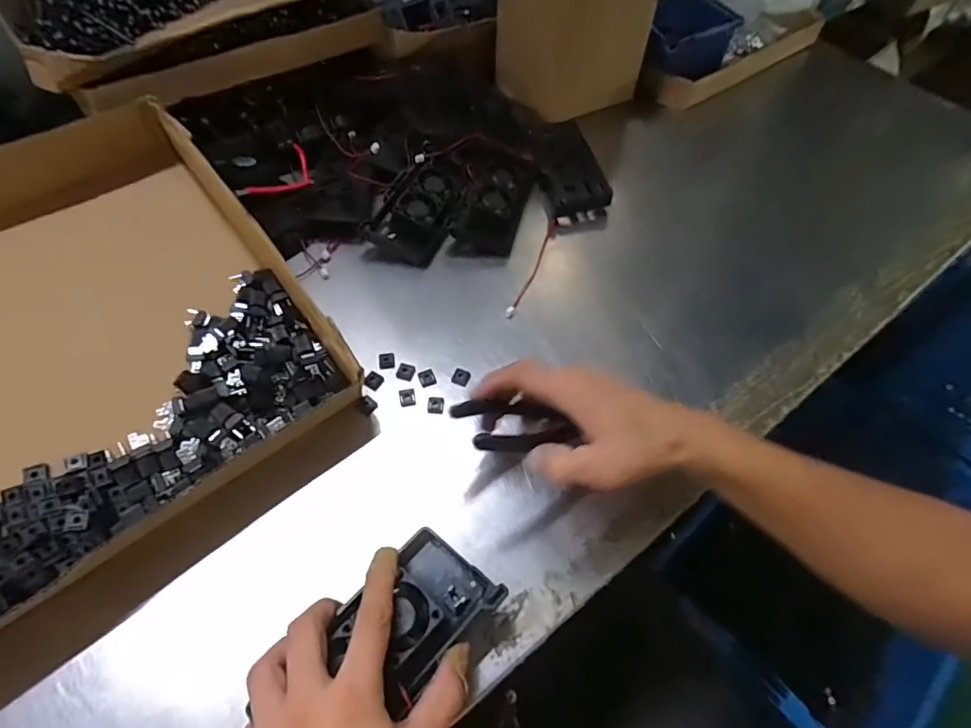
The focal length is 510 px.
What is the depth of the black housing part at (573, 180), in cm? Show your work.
Endpoints: (554, 124), (586, 222)
True span ≈ 11.7 cm
Span in pixels = √((586 - 554)² + (222 - 124)²) = 103 px
Depth = focal length · true span / span in pixels = 510 · 11.7 / 103 = 57.9 cm
